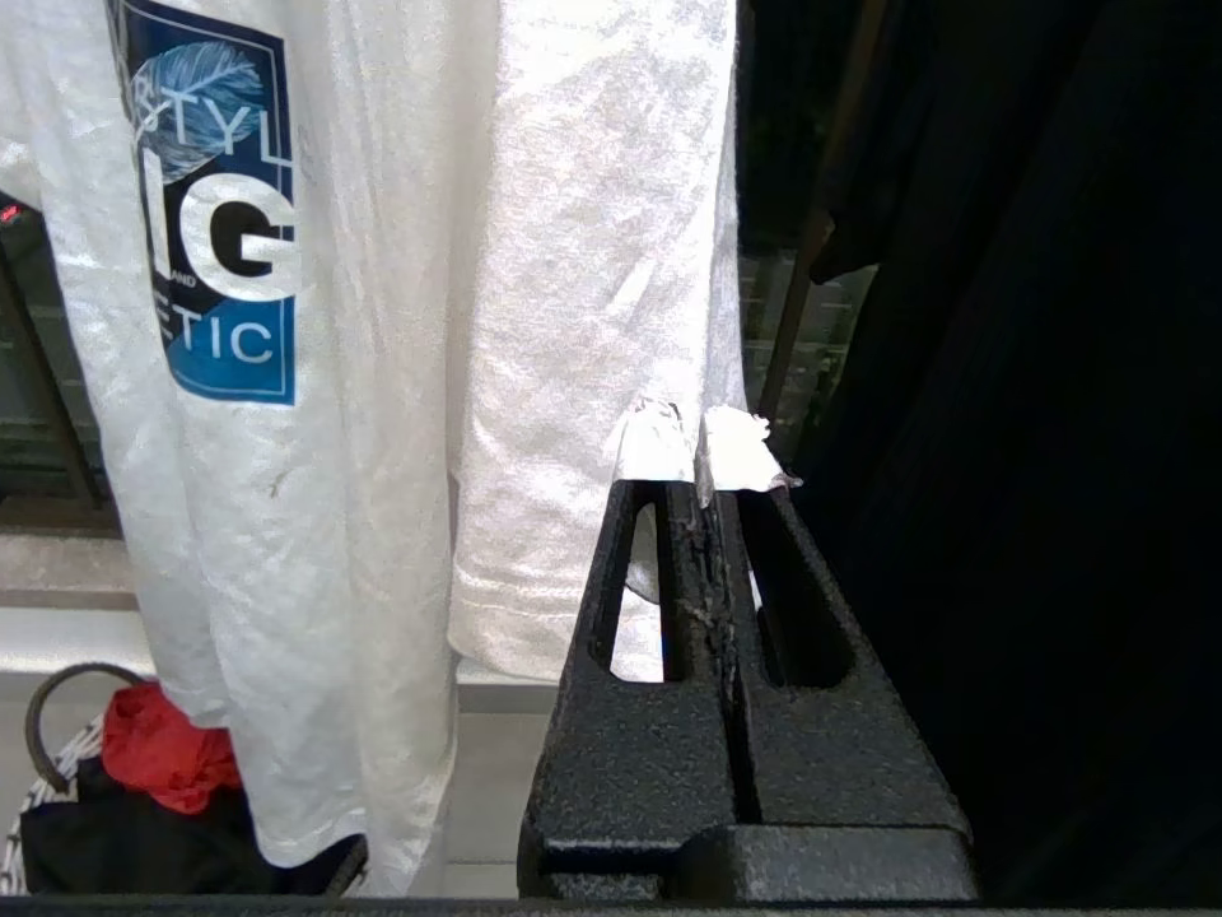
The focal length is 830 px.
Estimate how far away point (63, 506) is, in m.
1.162
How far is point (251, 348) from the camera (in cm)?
31.2
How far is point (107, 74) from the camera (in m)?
0.331
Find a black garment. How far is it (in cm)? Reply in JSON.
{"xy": [111, 845], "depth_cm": 75.1}
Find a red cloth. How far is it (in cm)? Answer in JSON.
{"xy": [167, 759], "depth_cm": 78.2}
